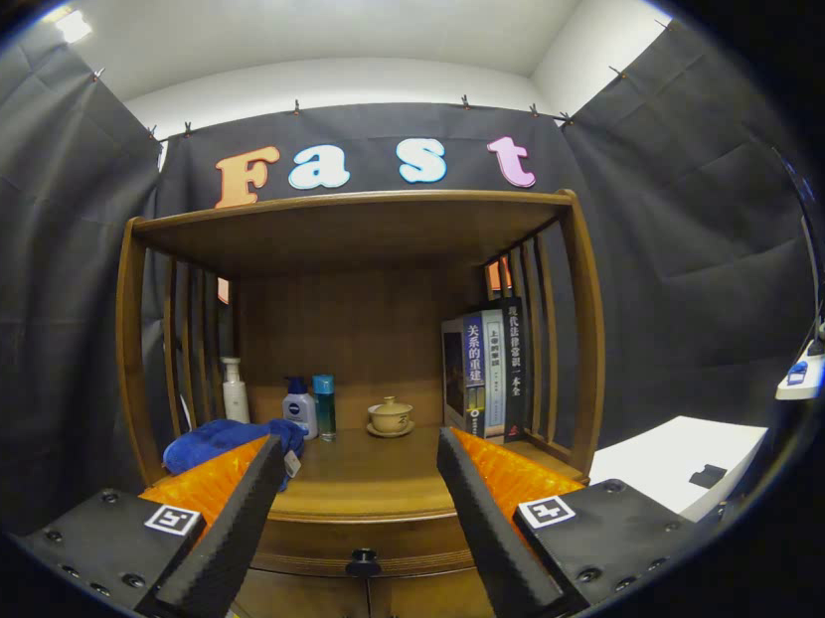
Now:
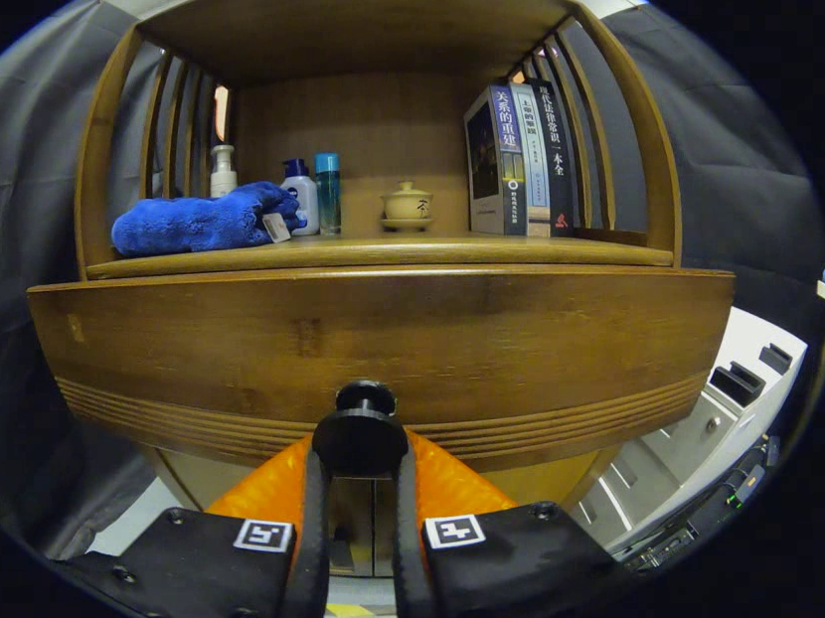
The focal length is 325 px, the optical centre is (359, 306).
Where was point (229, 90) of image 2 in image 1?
[229, 282]
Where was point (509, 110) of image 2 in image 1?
[478, 345]
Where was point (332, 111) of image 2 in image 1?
[325, 316]
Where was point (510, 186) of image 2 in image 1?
[472, 414]
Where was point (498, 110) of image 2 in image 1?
[468, 346]
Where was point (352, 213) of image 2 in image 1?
[344, 414]
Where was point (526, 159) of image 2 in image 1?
[487, 390]
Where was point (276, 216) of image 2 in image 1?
[290, 453]
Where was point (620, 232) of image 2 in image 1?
[554, 448]
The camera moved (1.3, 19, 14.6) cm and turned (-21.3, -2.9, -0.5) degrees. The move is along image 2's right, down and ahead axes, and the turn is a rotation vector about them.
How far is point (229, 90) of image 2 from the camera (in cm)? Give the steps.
Same point in image 1: (229, 282)
Lens distortion: too large to triangulate
Depth by eye ≈ 46.8 cm
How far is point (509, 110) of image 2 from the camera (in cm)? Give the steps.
Same point in image 1: (478, 345)
Lens distortion: too large to triangulate
Depth by eye ≈ 32.1 cm
